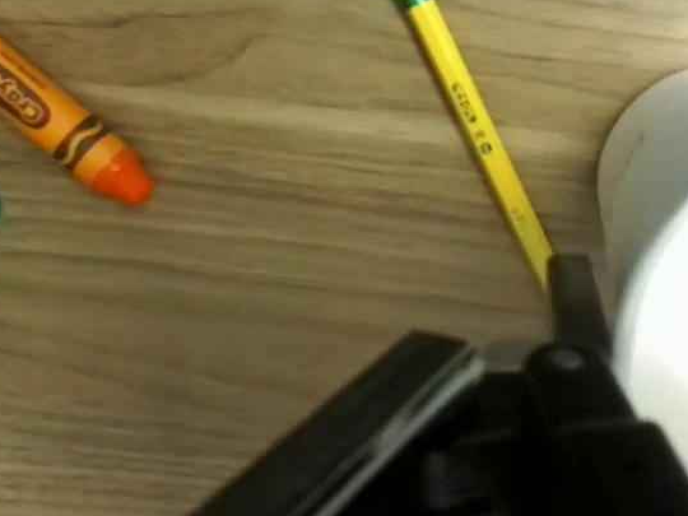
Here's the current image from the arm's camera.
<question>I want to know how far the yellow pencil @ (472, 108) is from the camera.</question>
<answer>24.7 cm</answer>
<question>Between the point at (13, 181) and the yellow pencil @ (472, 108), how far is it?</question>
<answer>13.2 cm</answer>
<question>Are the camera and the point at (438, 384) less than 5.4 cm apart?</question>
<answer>no</answer>
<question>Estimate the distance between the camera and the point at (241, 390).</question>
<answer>29.8 cm</answer>
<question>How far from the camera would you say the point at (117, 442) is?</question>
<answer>31.2 cm</answer>
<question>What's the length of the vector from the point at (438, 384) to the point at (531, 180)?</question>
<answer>15.1 cm</answer>
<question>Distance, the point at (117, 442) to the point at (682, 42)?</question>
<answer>21.0 cm</answer>
